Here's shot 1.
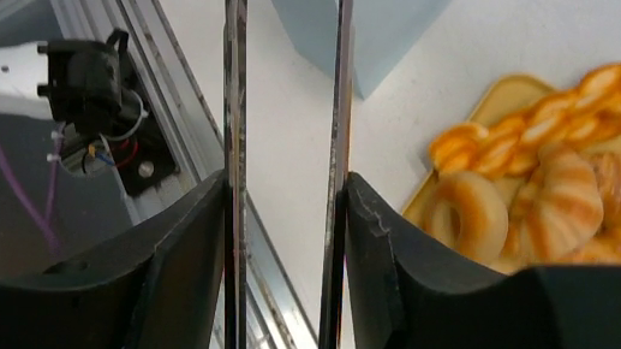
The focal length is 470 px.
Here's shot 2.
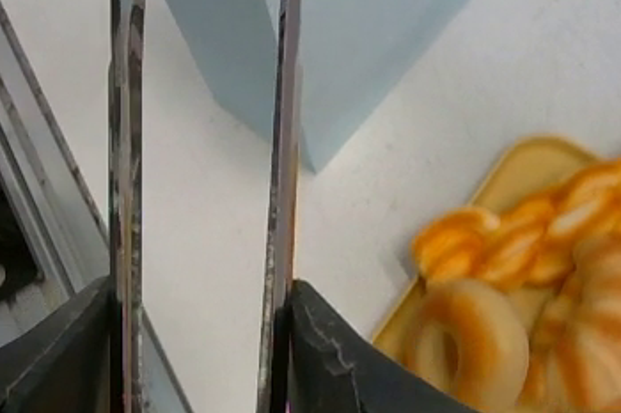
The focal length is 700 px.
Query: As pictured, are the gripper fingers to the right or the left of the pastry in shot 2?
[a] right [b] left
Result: b
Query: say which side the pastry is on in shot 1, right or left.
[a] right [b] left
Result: a
